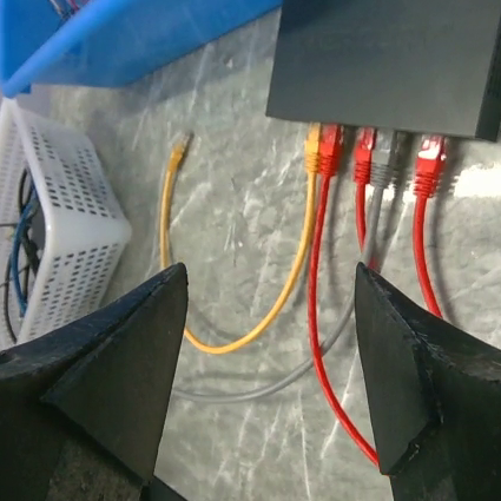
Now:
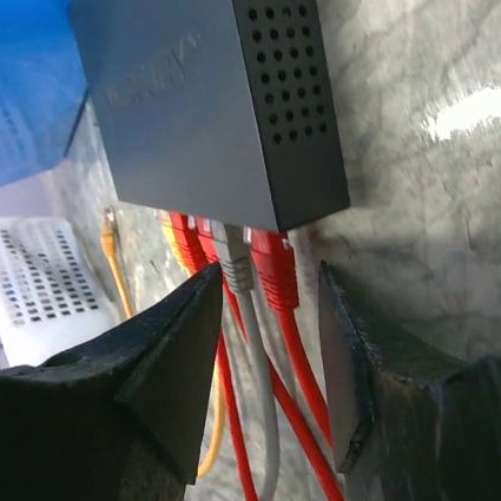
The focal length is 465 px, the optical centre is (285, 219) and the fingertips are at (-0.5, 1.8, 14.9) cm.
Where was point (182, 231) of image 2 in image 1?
[331, 144]
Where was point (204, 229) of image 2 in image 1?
[367, 141]
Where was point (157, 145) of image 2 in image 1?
[366, 79]
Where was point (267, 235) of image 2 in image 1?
[440, 147]
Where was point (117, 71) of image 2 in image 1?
[332, 28]
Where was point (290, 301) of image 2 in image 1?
[433, 192]
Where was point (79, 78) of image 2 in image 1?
[226, 23]
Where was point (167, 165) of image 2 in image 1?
[371, 93]
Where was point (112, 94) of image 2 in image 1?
[315, 41]
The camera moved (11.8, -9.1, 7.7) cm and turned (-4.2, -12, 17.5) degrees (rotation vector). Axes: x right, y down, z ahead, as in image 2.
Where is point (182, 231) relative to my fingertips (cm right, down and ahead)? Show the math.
Same point in image 1: (331, 144)
Lens distortion: small
Corrected for the turn = (331, 144) rotated by (4.2, 12, -17.5) degrees = (401, 79)
Shift in x = 401 - 182 = 219 px
Pixels from centre = 401 - 285 = 116 px
Depth = (focal length * move right - pixels from centre * move ahead) / shift = (465 * 11.8 - 116 * 7.7) / 219 = (5487 - 893.2) / 219 = 4593.8 / 219 = 21.0 cm
Right of the camera = (x - centre x) * depth / focal length = (182 - 285) * 21.0 / 465 = -4.7 cm
Down from the camera = (y - centre y) * depth / focal length = (231 - 219) * 21.0 / 465 = 0.5 cm
Offset = (right, down, depth) - fingertips = (-4.7, 0.5, 21.0) - (-0.5, 1.8, 14.9) = (-4.2, -1.3, 6.1) cm
Is that point where the fingertips would close? no
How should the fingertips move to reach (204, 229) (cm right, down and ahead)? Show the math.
Same point in image 1: (367, 141)
Lens distortion: small
Corrected for the turn = (367, 141) rotated by (4.2, 12, -17.5) degrees = (438, 62)
Shift in x = 438 - 204 = 234 px
Pixels from centre = 438 - 285 = 153 px
Depth = (focal length * move right - pixels from centre * move ahead) / shift = (465 * 11.8 - 153 * 7.7) / 234 = (5487 - 1178.1) / 234 = 4308.9 / 234 = 18.4 cm
Right of the camera = (x - centre x) * depth / focal length = (204 - 285) * 18.4 / 465 = -3.2 cm
Down from the camera = (y - centre y) * depth / focal length = (229 - 219) * 18.4 / 465 = 0.4 cm
Offset = (right, down, depth) - fingertips = (-3.2, 0.4, 18.4) - (-0.5, 1.8, 14.9) = (-2.7, -1.4, 3.5) cm
Is that point where the fingertips would close? no
